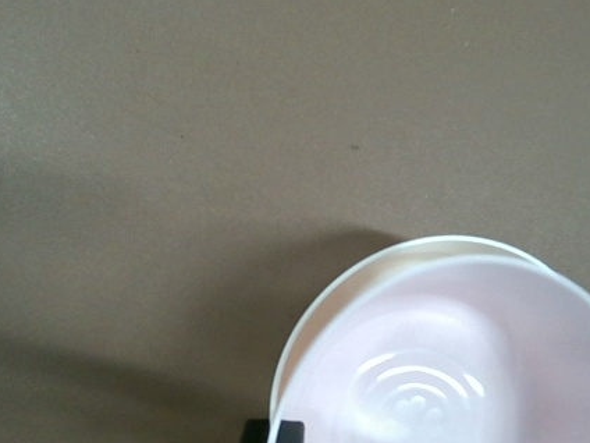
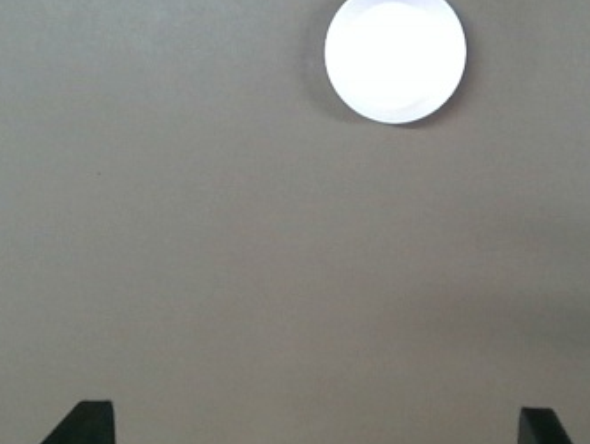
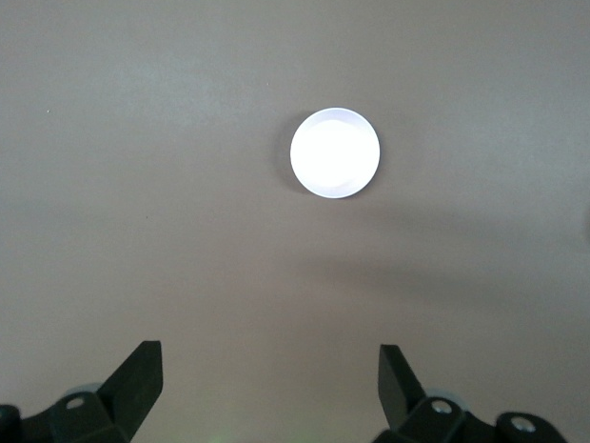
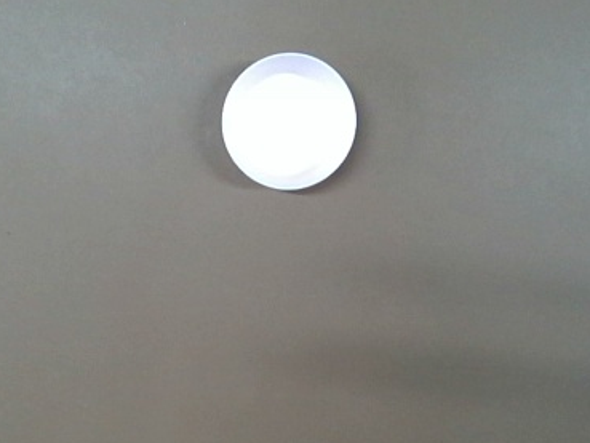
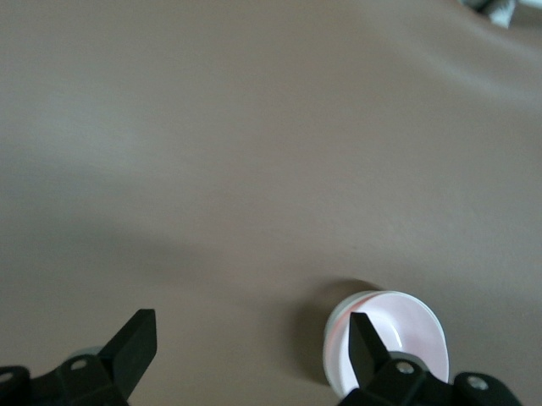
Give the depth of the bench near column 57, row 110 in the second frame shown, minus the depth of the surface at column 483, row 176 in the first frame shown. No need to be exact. 44 cm
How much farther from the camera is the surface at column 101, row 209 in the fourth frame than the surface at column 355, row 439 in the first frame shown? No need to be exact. 44 cm
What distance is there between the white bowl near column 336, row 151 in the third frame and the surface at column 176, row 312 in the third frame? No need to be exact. 36 cm
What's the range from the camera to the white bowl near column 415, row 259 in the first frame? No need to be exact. 16 cm
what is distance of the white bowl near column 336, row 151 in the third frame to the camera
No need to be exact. 53 cm
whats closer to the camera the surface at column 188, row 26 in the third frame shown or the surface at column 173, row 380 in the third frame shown The surface at column 188, row 26 in the third frame shown
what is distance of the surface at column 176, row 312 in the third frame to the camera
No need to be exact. 59 cm
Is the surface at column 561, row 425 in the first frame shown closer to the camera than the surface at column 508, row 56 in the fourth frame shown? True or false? True
